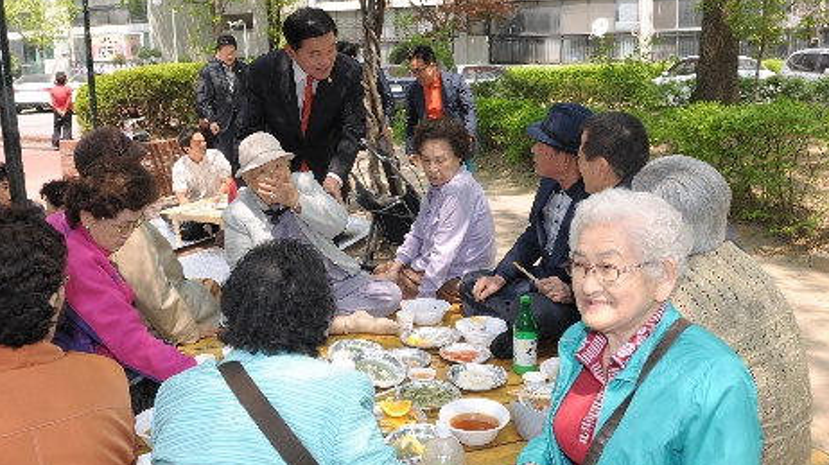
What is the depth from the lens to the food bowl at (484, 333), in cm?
342.4
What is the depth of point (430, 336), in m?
3.439
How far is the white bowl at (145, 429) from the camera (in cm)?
267.8
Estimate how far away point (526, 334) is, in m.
3.047
